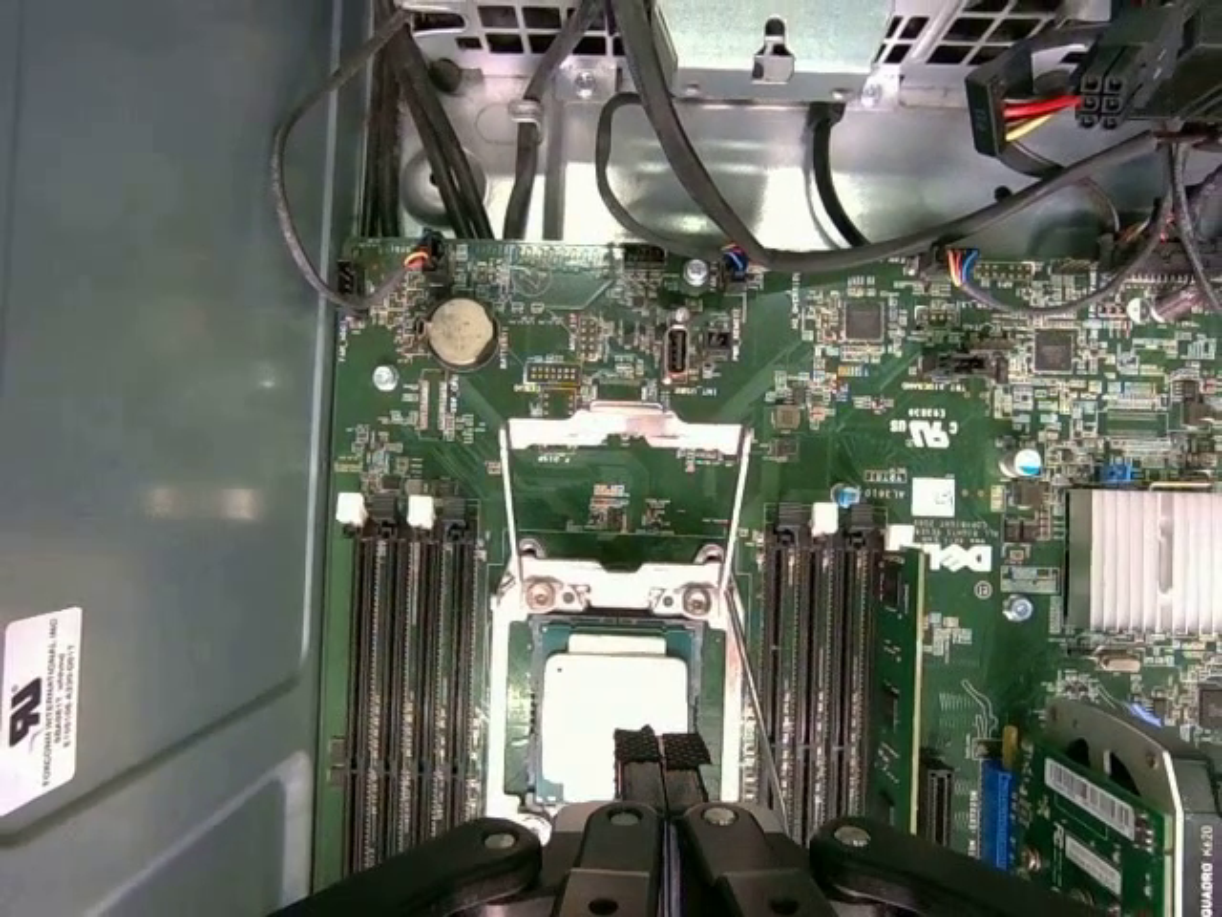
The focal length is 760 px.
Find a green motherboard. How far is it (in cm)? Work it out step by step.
Position in the image: (863, 444)
Edge pixels: (329, 564), (1072, 564)
Apparent size = 1072 - 329 = 743 px
Real size: about 22.5 cm
Distance = focal length * real size / apparent size = 760 * 22.5 / 743 = 23.0 cm
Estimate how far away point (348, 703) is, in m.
0.23
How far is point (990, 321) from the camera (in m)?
0.23
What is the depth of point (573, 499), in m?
0.23
